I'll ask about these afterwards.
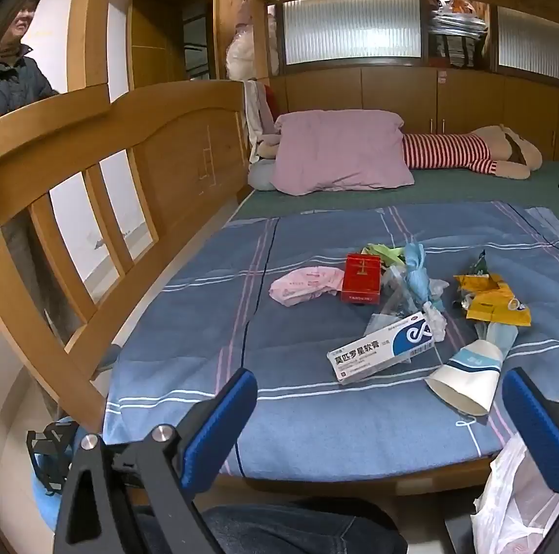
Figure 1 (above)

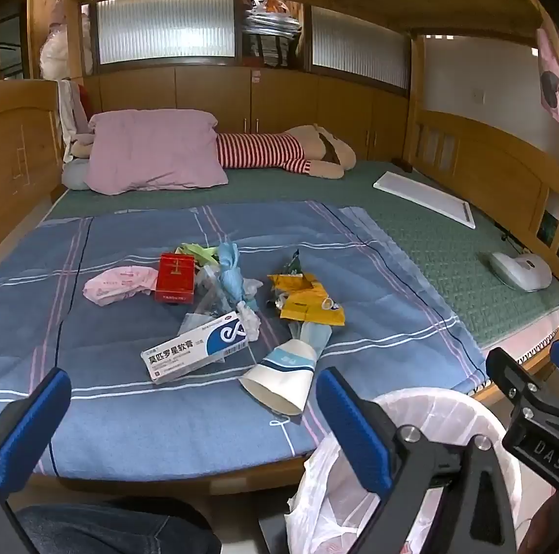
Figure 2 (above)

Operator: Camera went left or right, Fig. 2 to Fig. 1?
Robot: left
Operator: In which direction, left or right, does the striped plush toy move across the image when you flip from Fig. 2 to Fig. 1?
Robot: right
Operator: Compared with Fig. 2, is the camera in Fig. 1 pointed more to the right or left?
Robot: left
